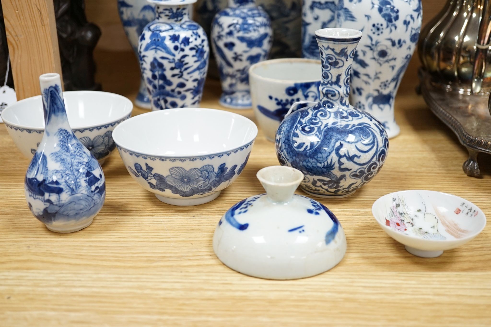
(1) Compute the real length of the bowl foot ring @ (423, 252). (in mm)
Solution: About 27 mm.
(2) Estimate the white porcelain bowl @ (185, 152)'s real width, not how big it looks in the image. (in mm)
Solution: About 113 mm.
